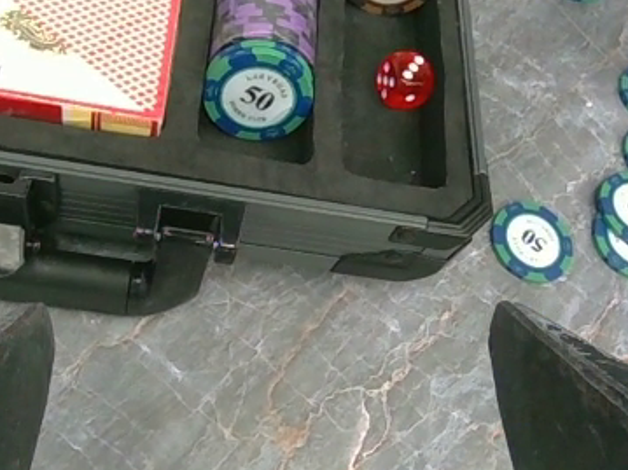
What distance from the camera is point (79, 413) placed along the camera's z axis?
272mm

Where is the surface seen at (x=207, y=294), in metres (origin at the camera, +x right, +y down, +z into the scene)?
(-0.043, 0.024, 0.303)

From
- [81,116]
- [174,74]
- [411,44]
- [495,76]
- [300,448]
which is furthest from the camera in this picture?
[495,76]

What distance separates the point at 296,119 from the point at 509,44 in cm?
17.4

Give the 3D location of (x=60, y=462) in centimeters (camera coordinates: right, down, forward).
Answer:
(-9.0, 8.0, 26.3)

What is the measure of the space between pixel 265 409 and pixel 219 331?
0.035 m

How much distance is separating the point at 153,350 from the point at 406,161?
0.125 metres

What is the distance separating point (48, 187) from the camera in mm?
239

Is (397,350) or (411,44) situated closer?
(397,350)

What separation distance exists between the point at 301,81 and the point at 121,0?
0.230 feet

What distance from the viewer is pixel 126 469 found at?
0.879 feet

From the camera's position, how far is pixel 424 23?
1.090 ft

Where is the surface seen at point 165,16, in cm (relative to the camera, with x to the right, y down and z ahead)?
(-5.3, -7.8, 26.7)

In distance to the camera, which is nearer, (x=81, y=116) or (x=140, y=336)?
(x=81, y=116)

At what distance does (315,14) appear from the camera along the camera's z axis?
28.8 cm

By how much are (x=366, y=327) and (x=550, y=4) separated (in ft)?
0.747

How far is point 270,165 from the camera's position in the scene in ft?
0.849

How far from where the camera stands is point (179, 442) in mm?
277

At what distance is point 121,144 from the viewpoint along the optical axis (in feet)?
0.814

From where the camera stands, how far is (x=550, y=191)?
0.369m

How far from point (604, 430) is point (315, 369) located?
207 millimetres

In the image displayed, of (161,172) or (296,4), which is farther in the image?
(296,4)

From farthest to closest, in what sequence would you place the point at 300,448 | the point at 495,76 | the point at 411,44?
the point at 495,76 > the point at 411,44 > the point at 300,448
